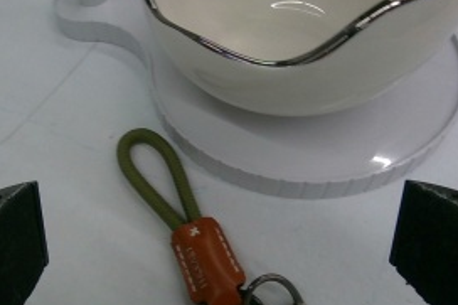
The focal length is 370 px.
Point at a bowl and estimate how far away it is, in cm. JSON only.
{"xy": [295, 46], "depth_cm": 19.7}
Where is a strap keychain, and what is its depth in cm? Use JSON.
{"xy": [211, 270], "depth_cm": 15.0}
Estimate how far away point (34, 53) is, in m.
0.249
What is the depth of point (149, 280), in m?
0.163
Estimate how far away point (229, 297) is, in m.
0.145
